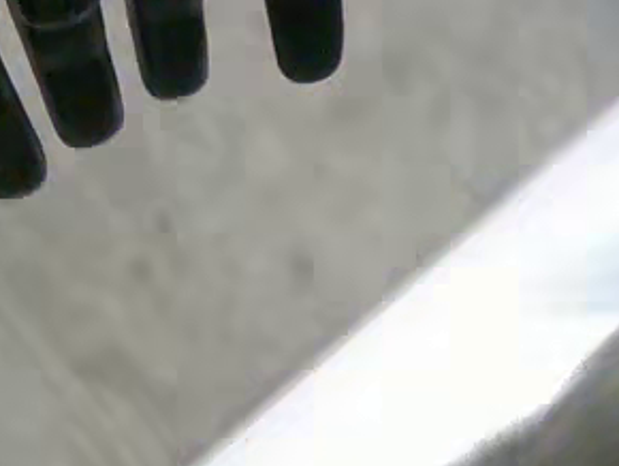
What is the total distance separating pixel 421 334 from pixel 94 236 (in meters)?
0.26

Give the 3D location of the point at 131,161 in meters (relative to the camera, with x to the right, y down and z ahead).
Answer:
(-0.140, -0.054, 0.671)

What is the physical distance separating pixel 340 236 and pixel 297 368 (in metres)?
0.12

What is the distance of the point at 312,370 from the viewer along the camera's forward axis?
692mm

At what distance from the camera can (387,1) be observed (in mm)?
789

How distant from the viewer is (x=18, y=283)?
24.50 inches

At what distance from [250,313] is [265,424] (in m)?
0.10

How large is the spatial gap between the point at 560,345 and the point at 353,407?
0.16 m

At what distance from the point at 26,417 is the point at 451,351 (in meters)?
0.32

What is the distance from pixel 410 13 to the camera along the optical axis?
0.80 meters

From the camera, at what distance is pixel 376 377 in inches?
22.47

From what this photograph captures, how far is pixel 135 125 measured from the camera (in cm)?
67.6

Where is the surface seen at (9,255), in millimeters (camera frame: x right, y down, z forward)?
(-222, 17, 623)

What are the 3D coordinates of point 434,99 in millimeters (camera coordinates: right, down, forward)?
(116, -121, 797)

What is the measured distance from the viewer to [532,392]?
40.6cm

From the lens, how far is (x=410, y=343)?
593 millimetres

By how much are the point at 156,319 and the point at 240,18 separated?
0.859 feet

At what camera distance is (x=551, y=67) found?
862mm
